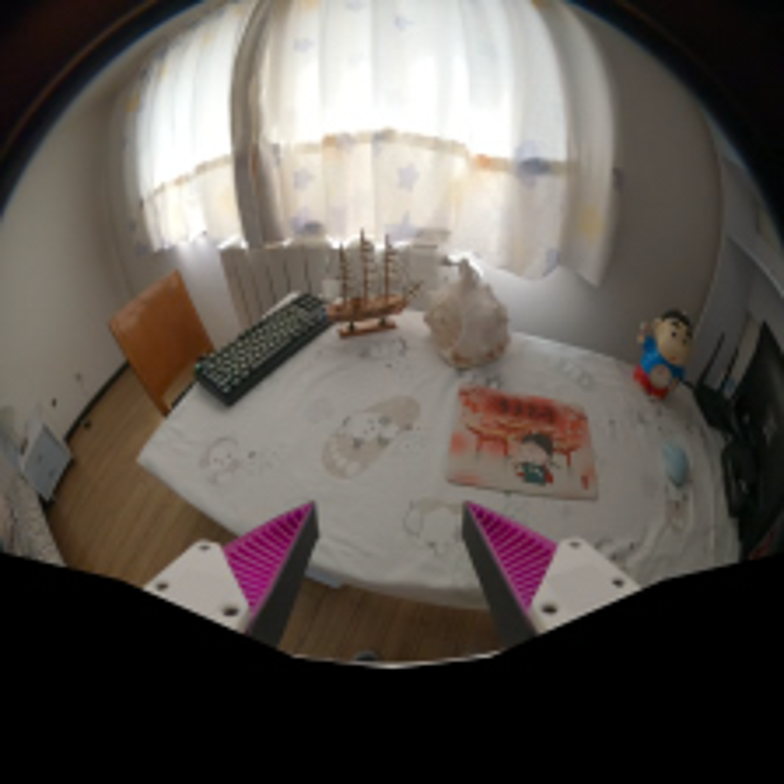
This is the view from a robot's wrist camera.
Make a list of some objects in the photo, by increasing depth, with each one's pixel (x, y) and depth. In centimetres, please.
- cartoon boy figurine: [533, 449]; 46.0 cm
- black computer keyboard: [236, 369]; 52.9 cm
- white conch shell: [467, 323]; 55.7 cm
- wooden model ship: [369, 306]; 62.3 cm
- wooden chair: [162, 334]; 80.1 cm
- white radiator: [257, 278]; 99.4 cm

